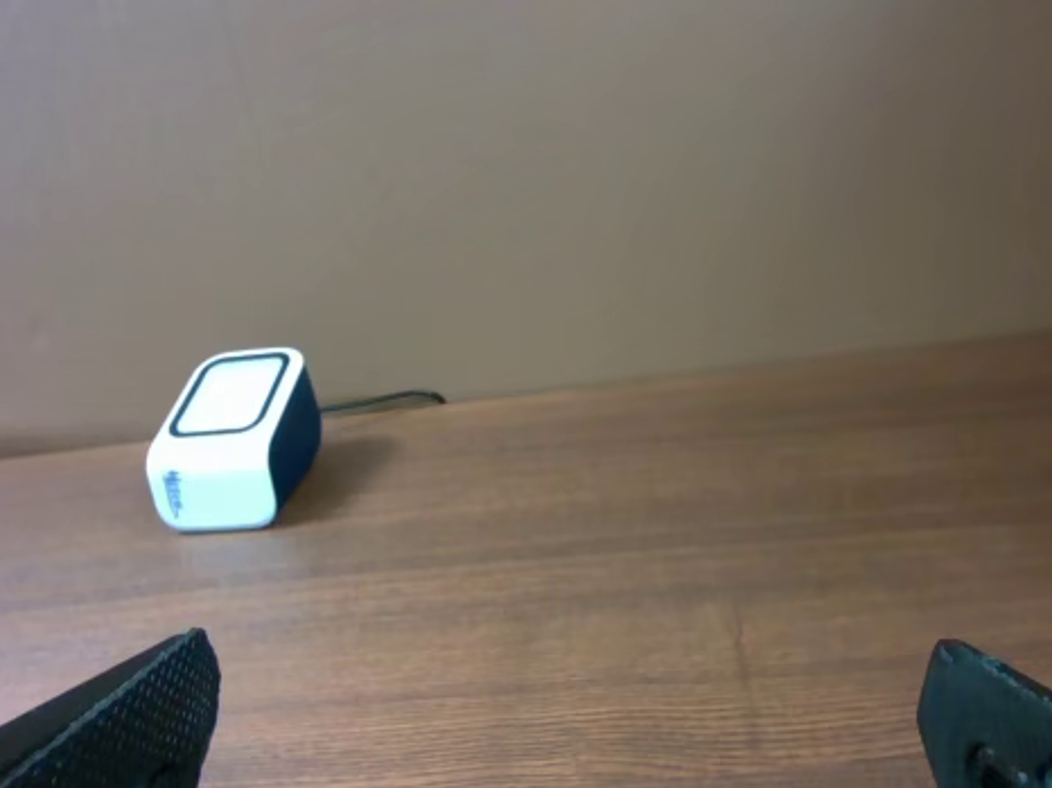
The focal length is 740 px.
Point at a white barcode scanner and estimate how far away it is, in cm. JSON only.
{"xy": [238, 441], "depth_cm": 48.1}
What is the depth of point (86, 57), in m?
0.530
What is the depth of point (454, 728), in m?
0.319
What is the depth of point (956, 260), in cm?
59.3
